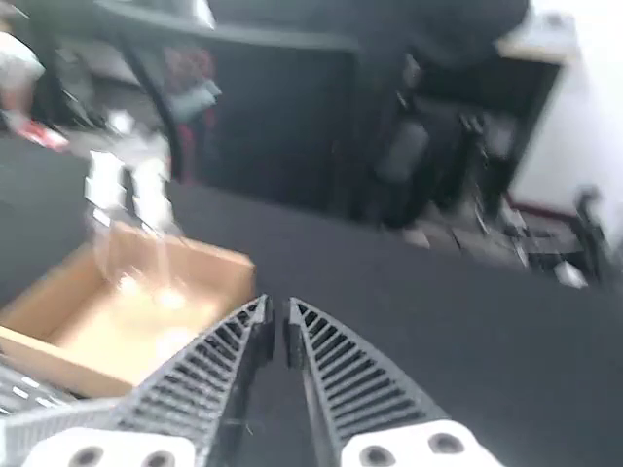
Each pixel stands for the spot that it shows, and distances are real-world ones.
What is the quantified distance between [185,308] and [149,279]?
5.5 cm

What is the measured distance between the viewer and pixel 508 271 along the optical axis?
17.79 inches

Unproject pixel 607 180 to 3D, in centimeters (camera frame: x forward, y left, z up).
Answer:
(136.6, -94.0, 15.4)

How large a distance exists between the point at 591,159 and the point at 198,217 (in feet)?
4.440

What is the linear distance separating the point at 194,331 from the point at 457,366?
22.8cm

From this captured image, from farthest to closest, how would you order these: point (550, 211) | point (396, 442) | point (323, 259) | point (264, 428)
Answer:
point (550, 211), point (323, 259), point (264, 428), point (396, 442)

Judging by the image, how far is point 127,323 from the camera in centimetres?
39.3

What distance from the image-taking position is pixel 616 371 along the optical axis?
370 millimetres

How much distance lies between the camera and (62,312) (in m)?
0.395

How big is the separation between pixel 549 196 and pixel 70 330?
155.0 cm

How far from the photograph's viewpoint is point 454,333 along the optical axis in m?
0.397

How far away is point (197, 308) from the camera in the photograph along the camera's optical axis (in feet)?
1.331

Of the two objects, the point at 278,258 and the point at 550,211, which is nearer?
the point at 278,258

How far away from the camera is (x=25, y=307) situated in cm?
36.4

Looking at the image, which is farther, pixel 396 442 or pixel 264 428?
pixel 264 428

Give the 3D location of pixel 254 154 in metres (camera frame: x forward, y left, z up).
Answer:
(0.682, 0.078, 0.118)

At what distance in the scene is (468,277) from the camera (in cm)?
44.6

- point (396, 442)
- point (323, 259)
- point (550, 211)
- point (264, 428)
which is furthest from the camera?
point (550, 211)

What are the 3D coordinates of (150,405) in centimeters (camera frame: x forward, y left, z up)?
(8.7, 3.0, -3.5)

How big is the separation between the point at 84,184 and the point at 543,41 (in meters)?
1.214

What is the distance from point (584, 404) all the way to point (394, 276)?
187 mm

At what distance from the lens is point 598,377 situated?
0.366 meters
